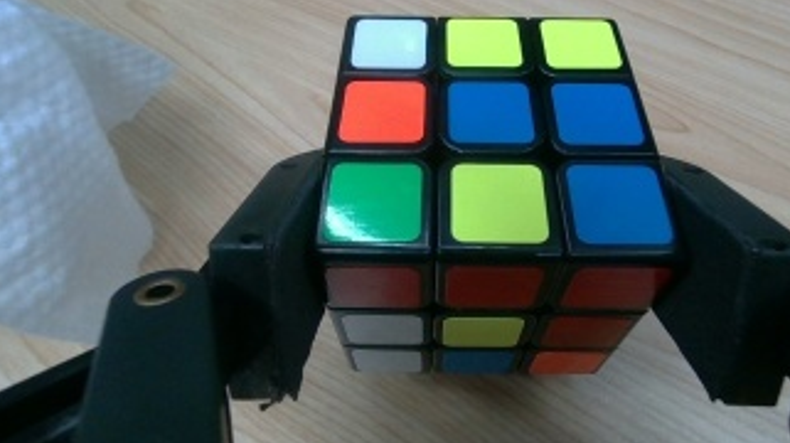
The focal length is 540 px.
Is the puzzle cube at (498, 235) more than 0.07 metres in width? Nope
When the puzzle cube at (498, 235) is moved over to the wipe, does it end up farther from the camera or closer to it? farther
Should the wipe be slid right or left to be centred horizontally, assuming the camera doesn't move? right
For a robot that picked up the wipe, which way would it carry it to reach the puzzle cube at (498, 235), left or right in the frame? right
